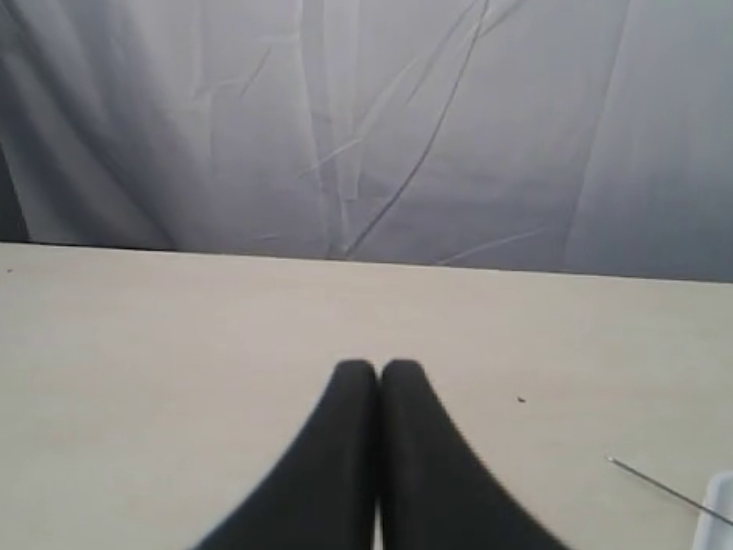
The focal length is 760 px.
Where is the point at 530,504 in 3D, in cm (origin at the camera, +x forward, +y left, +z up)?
(48.3, -10.1, -14.0)

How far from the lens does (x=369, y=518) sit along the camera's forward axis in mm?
87

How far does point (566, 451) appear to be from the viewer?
0.528 metres

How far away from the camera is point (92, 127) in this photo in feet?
2.783

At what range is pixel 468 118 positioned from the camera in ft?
2.617

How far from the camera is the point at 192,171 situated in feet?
2.734

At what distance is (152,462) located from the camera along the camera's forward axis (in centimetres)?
47.2

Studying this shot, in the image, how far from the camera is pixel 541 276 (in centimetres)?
73.6

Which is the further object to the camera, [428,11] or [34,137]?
[34,137]

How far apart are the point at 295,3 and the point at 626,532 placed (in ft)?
1.766

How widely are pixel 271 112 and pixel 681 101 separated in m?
0.432

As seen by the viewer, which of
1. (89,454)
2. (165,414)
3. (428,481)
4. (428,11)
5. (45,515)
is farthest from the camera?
(428,11)

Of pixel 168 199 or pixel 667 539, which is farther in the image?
pixel 168 199

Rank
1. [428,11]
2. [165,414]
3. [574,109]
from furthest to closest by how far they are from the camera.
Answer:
[574,109], [428,11], [165,414]

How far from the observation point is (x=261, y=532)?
0.073 meters

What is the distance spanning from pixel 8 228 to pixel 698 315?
84.0cm

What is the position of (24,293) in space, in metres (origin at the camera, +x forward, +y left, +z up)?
(0.601, 0.265, -0.014)

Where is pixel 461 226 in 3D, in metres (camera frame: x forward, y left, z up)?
(0.873, -0.109, 0.055)

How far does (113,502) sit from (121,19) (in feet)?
1.626

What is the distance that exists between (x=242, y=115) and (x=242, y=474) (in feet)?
1.419

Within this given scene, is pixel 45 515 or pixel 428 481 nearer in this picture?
pixel 428 481

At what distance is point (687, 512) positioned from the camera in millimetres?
491

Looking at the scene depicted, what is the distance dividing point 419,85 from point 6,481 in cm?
52.1
